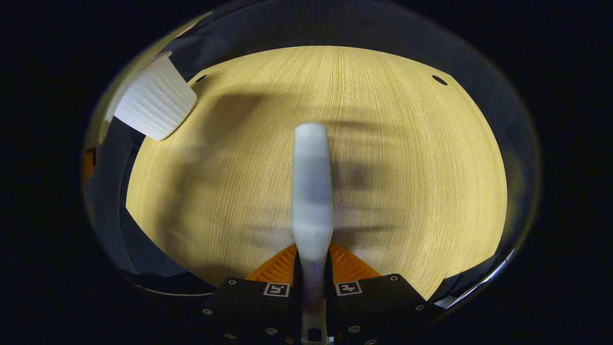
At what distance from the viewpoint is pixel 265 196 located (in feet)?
0.57

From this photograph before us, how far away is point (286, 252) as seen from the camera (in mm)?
122

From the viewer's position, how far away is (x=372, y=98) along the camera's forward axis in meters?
0.18

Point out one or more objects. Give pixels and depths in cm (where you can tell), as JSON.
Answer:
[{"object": "bin", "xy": [153, 103]}, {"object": "table", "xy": [407, 167], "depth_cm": 15.6}, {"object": "white broom", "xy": [312, 191]}]

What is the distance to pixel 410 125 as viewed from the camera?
16.6 centimetres

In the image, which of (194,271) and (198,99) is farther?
(198,99)

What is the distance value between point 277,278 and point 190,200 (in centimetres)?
18.9

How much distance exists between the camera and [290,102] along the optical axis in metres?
0.20

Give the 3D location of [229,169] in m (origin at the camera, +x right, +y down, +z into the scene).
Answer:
(-0.096, -0.027, 0.190)

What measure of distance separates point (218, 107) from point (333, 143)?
0.757ft

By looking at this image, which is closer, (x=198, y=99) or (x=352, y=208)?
(x=352, y=208)

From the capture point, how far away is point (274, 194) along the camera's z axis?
173 millimetres

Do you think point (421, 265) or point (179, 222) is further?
point (179, 222)

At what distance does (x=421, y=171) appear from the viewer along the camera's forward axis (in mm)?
151

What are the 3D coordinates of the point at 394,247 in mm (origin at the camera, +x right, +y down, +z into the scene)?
(101, 75, 140)

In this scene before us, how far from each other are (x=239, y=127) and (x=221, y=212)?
0.453ft

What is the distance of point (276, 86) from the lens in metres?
0.22

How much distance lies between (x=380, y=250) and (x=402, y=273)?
2.03 inches
